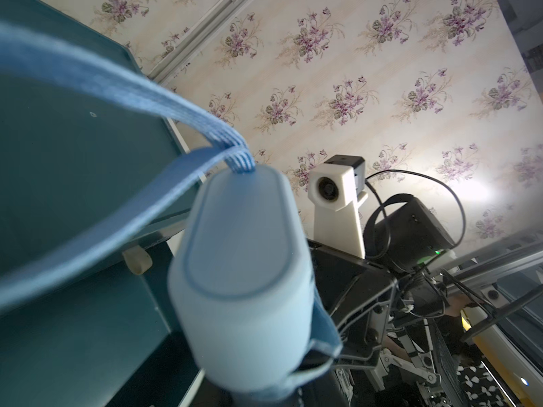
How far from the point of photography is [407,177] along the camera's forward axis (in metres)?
0.739

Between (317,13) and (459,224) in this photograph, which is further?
(459,224)

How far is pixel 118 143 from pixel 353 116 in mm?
699

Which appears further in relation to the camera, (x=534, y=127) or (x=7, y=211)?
(x=534, y=127)

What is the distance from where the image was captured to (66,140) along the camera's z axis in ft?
0.523

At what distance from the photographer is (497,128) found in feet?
2.190

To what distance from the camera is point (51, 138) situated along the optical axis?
0.151 meters

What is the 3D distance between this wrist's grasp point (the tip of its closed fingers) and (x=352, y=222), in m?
0.117

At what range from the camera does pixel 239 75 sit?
0.765 metres

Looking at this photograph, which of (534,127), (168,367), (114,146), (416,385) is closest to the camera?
(416,385)

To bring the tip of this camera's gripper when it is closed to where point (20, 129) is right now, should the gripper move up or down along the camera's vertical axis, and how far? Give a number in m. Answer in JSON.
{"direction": "up", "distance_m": 0.090}

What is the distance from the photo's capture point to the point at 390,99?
0.703 metres

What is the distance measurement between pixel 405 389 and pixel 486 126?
89.0cm

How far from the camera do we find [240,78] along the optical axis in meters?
0.768

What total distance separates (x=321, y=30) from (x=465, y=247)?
807 millimetres

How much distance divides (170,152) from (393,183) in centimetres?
71.7

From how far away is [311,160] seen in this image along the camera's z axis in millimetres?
784

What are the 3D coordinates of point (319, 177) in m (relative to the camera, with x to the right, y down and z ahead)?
(0.039, -0.020, 0.184)

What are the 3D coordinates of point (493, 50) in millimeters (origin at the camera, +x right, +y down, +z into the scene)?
(630, -406, 628)

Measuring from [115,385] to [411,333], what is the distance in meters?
0.833

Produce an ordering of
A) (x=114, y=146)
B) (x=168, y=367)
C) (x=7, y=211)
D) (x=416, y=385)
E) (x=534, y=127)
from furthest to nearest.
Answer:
(x=534, y=127) → (x=114, y=146) → (x=168, y=367) → (x=7, y=211) → (x=416, y=385)

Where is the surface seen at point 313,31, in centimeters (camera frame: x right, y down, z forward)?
(13.1, -50.0, 69.8)

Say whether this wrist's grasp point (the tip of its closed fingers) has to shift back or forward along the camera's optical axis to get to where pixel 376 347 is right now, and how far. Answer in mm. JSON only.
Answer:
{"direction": "forward", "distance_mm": 61}

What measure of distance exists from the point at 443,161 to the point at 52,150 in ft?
2.934

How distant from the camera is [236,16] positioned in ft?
2.378

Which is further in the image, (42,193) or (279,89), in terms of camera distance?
(279,89)

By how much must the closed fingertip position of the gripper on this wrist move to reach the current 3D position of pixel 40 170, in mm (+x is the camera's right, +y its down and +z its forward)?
(-138, -68, 41)
